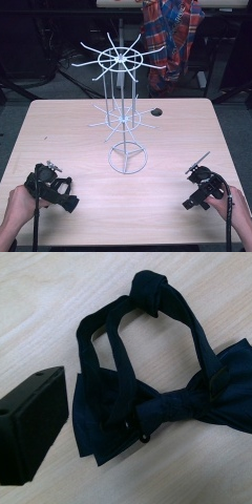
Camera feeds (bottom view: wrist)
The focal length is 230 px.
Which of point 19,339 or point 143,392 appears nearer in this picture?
point 143,392

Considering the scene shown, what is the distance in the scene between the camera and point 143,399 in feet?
0.417

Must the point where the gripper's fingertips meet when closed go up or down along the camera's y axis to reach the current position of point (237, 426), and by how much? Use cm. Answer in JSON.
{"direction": "down", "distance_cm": 2.0}

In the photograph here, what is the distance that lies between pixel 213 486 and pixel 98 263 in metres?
0.154

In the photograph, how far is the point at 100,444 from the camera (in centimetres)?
12.7

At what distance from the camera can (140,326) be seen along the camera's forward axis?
14.0cm

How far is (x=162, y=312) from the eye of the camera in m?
0.127

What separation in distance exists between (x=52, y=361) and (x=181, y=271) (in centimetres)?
9.7

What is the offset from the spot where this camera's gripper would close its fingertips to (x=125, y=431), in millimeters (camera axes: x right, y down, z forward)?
(-20, 21, 10)

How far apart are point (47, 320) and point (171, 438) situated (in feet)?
0.346

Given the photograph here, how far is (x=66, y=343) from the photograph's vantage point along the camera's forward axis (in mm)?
145

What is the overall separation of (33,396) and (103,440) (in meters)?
0.060

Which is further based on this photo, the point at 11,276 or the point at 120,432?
the point at 11,276

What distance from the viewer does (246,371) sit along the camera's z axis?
12.2 centimetres

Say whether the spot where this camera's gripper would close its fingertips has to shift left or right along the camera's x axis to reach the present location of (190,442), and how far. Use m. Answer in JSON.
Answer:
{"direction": "right", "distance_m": 0.019}

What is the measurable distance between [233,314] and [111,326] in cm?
7.4

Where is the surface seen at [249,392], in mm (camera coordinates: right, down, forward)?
(69, 8, 122)

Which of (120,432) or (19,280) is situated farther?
(19,280)

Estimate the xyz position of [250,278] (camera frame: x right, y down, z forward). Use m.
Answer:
(0.076, -0.061, 0.132)

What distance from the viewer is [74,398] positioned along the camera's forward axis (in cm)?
13.7

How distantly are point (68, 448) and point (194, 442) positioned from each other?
0.077 metres

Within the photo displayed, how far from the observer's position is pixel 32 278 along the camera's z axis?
0.487 feet

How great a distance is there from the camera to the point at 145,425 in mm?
119

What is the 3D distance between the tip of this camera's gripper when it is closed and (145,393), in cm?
1.7

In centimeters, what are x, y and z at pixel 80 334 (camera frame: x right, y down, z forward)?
(-2.6, -2.5, 13.3)
